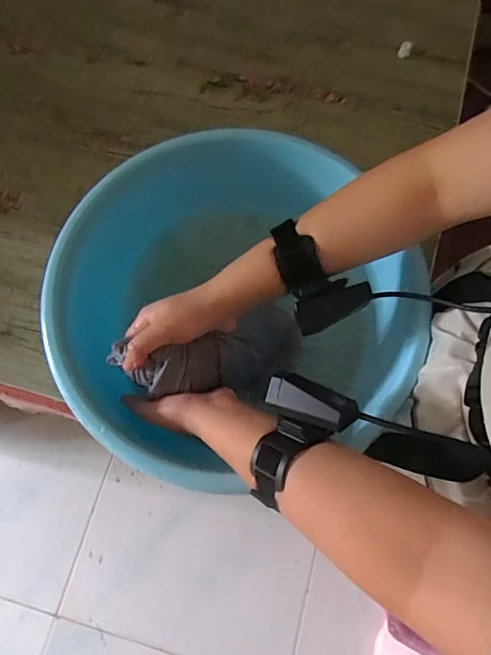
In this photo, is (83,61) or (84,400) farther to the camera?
(83,61)

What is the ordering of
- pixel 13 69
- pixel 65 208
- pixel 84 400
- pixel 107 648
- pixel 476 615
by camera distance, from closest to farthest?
pixel 476 615 → pixel 84 400 → pixel 65 208 → pixel 13 69 → pixel 107 648

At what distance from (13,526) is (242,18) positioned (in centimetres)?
141.6

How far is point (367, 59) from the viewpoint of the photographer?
80.8 centimetres

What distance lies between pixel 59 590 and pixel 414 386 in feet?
4.11

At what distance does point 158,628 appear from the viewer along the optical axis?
123.1cm

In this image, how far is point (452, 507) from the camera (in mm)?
285

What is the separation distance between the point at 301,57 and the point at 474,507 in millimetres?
764

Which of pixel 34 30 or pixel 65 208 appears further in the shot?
pixel 34 30

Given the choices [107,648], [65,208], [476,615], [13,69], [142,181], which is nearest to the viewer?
[476,615]

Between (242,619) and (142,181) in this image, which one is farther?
(242,619)

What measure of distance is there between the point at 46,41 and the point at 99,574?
1270 millimetres

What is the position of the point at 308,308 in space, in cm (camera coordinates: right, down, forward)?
(5.8, -1.7, 41.5)

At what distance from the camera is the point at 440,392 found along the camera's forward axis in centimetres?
39.7

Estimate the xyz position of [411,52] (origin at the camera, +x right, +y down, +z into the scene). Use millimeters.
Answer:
(305, -506, 825)

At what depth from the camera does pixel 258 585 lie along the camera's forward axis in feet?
4.08

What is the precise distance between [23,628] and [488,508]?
1.35 m

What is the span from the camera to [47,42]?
76.5 cm

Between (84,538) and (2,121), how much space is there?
1092 mm

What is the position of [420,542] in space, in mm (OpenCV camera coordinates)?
(103, 127, 264)

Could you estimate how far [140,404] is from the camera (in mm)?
459

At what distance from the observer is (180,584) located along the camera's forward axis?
1.25 m

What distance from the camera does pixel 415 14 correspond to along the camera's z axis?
0.87 meters
